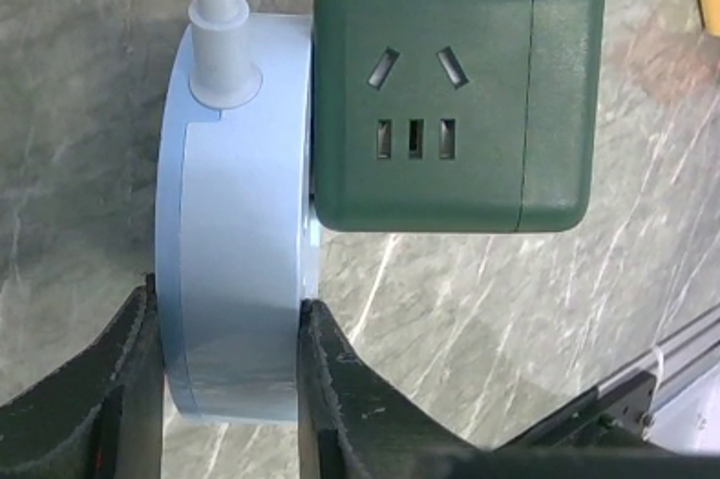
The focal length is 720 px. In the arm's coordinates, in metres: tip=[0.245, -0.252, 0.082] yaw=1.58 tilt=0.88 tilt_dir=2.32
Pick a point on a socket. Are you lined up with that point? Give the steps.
Socket: at (225, 222)
Where the gripper would land, going straight down: (241, 310)
Error right in the picture ≈ -0.007 m
Error up in the picture ≈ 0.023 m
Picture right, in the arm's axes = (cos(yaw), sin(yaw)) = (cos(1.58), sin(1.58)) = (-0.009, 1.000)
Picture up, in the arm's axes = (-sin(yaw), cos(yaw)) = (-1.000, -0.009)
Move = error right · picture right + error up · picture up = -0.007 · (-0.009, 1.000) + 0.023 · (-1.000, -0.009) = (-0.023, -0.007) m
New position = tip + move = (0.245, -0.252) + (-0.023, -0.007) = (0.222, -0.259) m
Length of the move = √((-0.023)² + (-0.007)²) = 0.024 m
Lined up (within 0.02 m)? 0.024 ≥ 0.02, so no
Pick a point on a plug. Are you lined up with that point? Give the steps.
Plug: at (457, 94)
Where the gripper would land, going straight down: (241, 310)
Error right in the picture ≈ 0.036 m
Error up in the picture ≈ 0.045 m
Picture right, in the arm's axes = (cos(yaw), sin(yaw)) = (cos(1.58), sin(1.58)) = (-0.009, 1.000)
Picture up, in the arm's axes = (-sin(yaw), cos(yaw)) = (-1.000, -0.009)
Move = error right · picture right + error up · picture up = 0.036 · (-0.009, 1.000) + 0.045 · (-1.000, -0.009) = (-0.045, 0.036) m
New position = tip + move = (0.245, -0.252) + (-0.045, 0.036) = (0.200, -0.216) m
Length of the move = √((-0.045)² + 0.036²) = 0.058 m
Lined up (within 0.02 m)? 0.058 ≥ 0.02, so no
